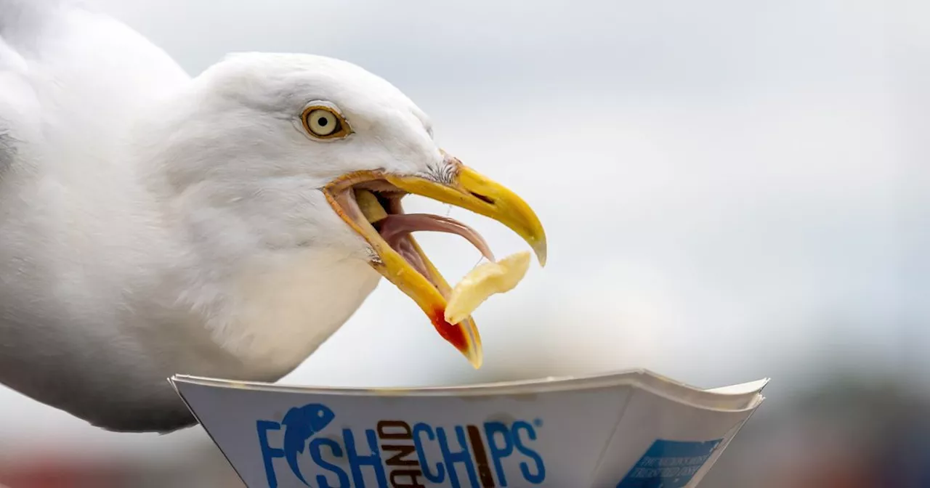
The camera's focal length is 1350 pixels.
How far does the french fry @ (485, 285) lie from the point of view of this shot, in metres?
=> It's about 0.49 metres away.
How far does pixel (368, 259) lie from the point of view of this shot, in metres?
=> It's about 0.51 metres away.
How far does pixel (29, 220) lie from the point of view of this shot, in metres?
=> It's about 0.52 metres away.
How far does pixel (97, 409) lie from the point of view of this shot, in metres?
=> It's about 0.54 metres away.
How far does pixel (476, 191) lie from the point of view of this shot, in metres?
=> It's about 0.52 metres away.
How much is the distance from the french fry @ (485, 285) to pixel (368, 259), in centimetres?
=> Straight line: 5 centimetres.
